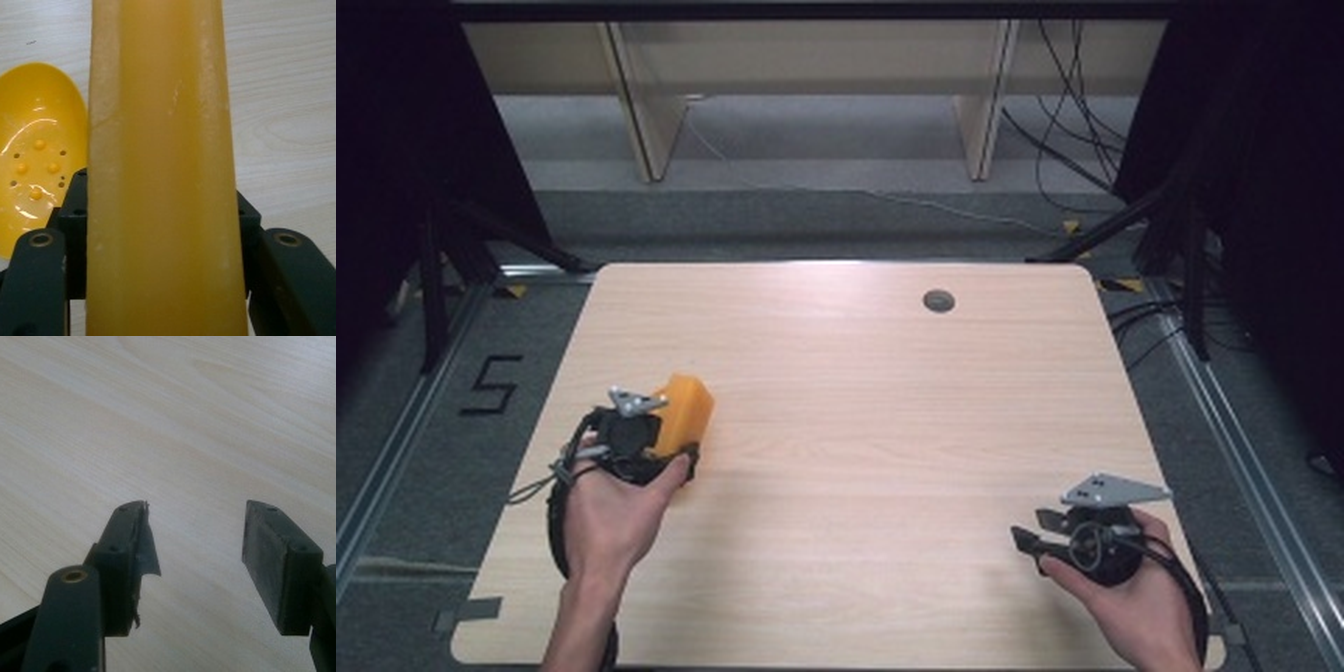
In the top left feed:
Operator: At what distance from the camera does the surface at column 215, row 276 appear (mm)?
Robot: Around 67 millimeters.
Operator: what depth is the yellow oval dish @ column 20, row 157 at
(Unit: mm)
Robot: The camera is 195 millimeters from the yellow oval dish @ column 20, row 157.
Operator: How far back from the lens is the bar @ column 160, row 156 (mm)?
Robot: 69 millimeters or so.
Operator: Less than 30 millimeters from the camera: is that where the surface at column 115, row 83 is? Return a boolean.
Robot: false
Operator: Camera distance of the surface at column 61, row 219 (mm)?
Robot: Roughly 80 millimeters from the viewpoint.
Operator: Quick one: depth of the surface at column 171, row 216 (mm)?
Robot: I'd say 67 millimeters.
